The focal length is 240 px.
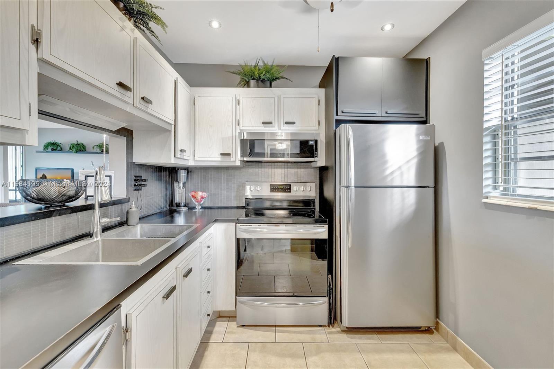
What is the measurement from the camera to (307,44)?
229 cm

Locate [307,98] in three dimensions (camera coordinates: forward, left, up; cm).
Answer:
(243, -30, 87)

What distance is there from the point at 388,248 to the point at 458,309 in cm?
63

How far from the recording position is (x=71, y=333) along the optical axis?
0.59 m

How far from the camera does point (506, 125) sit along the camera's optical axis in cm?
145

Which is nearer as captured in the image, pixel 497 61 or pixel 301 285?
pixel 497 61

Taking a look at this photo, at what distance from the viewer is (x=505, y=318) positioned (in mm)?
1437

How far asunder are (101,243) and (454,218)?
2413 millimetres

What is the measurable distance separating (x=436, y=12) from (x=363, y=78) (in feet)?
2.15

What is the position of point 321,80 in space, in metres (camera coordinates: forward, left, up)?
(2.60, -0.48, 1.12)

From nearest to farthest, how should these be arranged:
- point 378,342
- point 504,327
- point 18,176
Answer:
1. point 18,176
2. point 504,327
3. point 378,342

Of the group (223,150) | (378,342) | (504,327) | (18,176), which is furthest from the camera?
(223,150)

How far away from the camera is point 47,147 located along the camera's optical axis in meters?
1.32

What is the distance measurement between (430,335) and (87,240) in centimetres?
259

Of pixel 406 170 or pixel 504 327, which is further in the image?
pixel 406 170

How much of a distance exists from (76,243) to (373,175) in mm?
2015

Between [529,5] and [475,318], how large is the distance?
190 cm

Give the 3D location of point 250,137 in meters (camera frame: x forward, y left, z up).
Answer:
(2.32, 0.26, 0.45)

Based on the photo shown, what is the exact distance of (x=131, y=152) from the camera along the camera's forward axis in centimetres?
200

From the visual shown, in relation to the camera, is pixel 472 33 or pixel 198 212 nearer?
pixel 472 33

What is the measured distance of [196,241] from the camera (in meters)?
1.60

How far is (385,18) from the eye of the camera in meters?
1.93

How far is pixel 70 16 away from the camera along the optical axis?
977mm
